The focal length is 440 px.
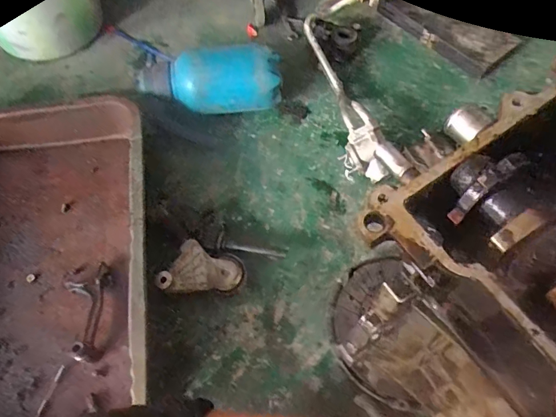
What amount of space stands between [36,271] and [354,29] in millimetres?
842

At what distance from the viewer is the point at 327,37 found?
3.336ft

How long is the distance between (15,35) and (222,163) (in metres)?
0.59

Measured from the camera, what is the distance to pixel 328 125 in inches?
37.61

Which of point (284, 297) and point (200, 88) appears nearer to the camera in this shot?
point (284, 297)

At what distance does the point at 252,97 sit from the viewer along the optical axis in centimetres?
97.7

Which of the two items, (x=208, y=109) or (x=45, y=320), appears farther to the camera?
(x=208, y=109)

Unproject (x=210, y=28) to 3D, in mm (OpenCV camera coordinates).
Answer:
(-178, -479, 1183)

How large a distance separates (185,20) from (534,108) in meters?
1.06

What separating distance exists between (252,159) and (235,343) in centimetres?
38.2

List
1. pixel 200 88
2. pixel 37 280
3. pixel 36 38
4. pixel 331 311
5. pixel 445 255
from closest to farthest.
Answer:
1. pixel 445 255
2. pixel 331 311
3. pixel 37 280
4. pixel 200 88
5. pixel 36 38

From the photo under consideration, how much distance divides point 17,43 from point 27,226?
0.54 meters

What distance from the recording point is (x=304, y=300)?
2.519 ft

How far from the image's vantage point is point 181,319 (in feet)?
2.41

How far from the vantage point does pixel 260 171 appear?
91.8 cm

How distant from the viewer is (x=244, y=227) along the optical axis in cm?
83.4

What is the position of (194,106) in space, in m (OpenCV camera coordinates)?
(-0.171, -0.210, 0.918)

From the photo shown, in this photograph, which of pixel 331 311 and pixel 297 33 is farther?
pixel 297 33

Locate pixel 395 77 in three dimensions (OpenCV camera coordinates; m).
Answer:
(0.271, -0.301, 1.027)

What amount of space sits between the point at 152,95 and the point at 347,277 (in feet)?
1.71

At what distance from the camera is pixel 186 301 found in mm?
743

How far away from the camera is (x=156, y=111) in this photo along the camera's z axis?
34.76 inches

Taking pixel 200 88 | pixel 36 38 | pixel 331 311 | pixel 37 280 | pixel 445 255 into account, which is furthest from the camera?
pixel 36 38
